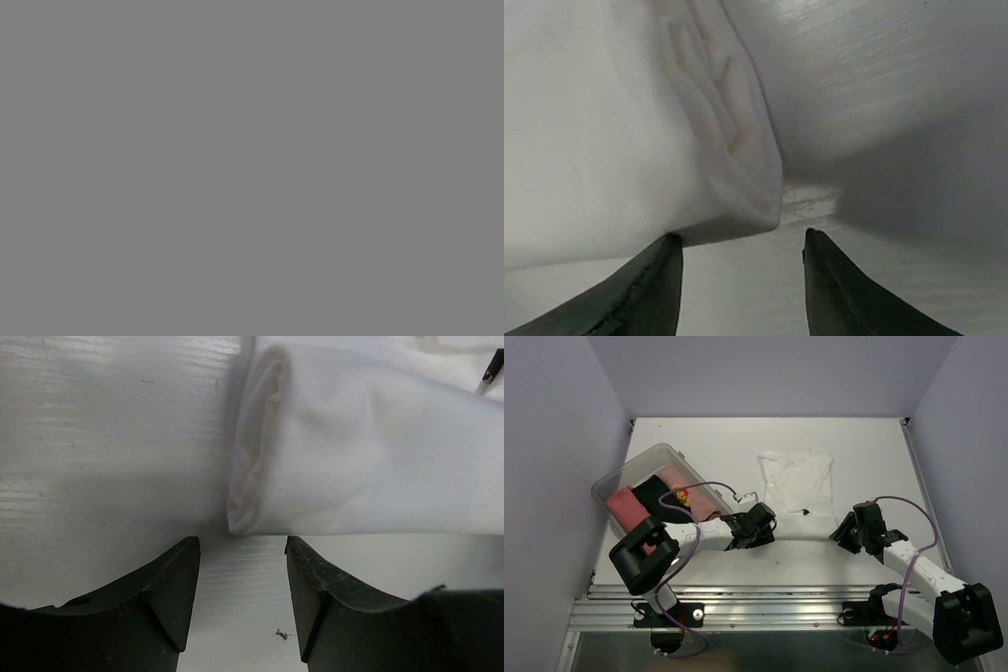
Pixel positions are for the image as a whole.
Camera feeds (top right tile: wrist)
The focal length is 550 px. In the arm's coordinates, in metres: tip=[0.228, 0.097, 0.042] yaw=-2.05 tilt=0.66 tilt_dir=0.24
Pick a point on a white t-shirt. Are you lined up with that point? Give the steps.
White t-shirt: pixel (525, 116)
Spot straight below the gripper: (744, 243)
Offset right in the image: about -0.063 m
Offset up in the image: about 0.032 m
Image right, in the arm's axes = (cos(yaw), sin(yaw)) = (cos(-2.05), sin(-2.05)) = (-0.461, -0.887)
Image up, in the arm's axes = (-sin(yaw), cos(yaw)) = (0.887, -0.461)
Move = offset right * image right + offset up * image up = -0.063 * (-0.461, -0.887) + 0.032 * (0.887, -0.461) = (0.057, 0.041) m
Target = tip + move = (0.228, 0.097) + (0.057, 0.041) = (0.285, 0.138) m
Length of the move = sqrt(0.057^2 + 0.041^2) = 0.070 m
Lined up (within 0.02 m)? 0.070 >= 0.02, so no
